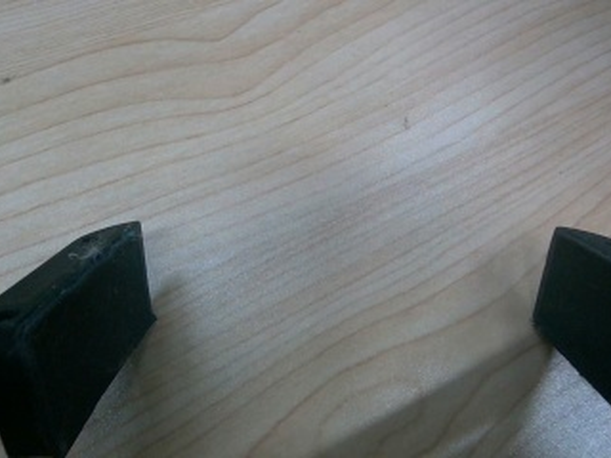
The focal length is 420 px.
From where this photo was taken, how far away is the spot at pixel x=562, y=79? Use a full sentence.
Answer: The z-distance from the camera to the spot at pixel x=562, y=79 is 12.9 cm.
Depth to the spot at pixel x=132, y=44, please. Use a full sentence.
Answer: The distance from the camera to the spot at pixel x=132, y=44 comes out to 13.4 cm.
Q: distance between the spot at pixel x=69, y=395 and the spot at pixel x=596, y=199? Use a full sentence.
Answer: The distance separating the spot at pixel x=69, y=395 and the spot at pixel x=596, y=199 is roughly 12.8 cm.
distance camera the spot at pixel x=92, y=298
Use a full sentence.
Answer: The depth of the spot at pixel x=92, y=298 is 6.8 cm.
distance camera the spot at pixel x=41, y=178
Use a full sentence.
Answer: The range from the camera to the spot at pixel x=41, y=178 is 11.2 cm.
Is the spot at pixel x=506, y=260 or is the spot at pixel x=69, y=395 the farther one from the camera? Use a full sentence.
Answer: Depth comparison of the spot at pixel x=506, y=260 and the spot at pixel x=69, y=395: the farther is the spot at pixel x=506, y=260.
